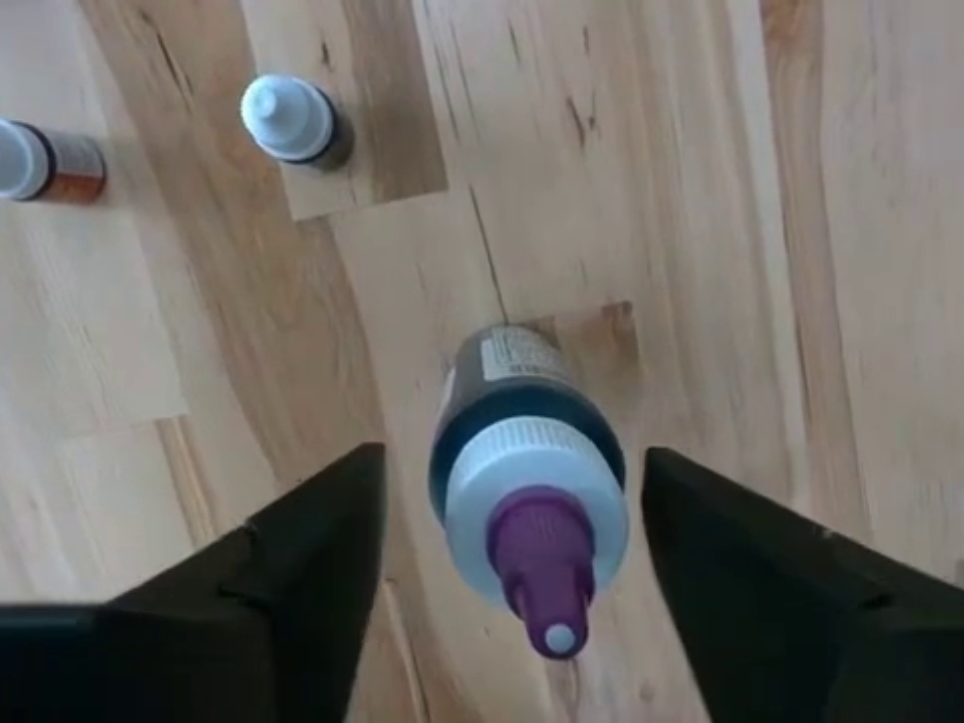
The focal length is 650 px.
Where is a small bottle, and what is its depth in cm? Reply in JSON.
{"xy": [9, 159], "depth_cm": 14.5}
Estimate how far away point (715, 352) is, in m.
0.182
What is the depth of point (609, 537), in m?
0.092
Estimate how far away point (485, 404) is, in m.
0.108
